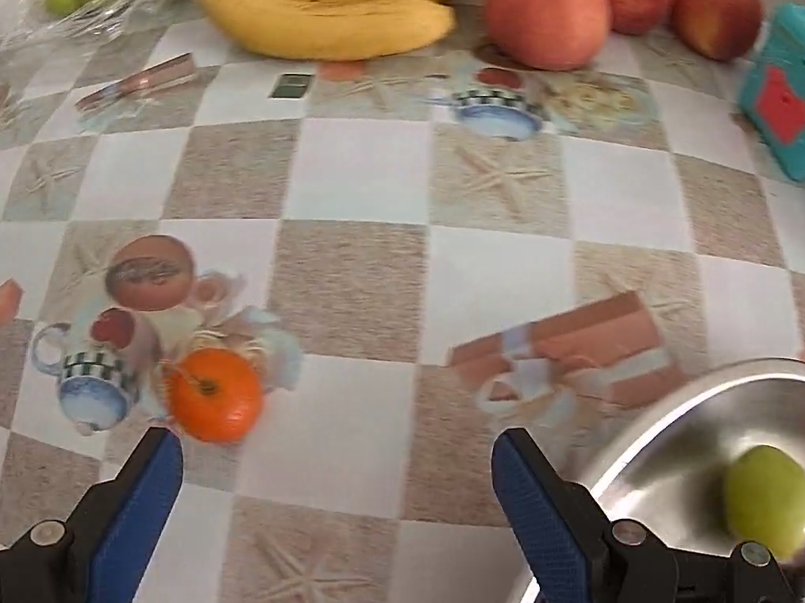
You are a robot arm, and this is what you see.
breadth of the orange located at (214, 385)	1.4 inches
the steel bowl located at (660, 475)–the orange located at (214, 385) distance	6.9 inches
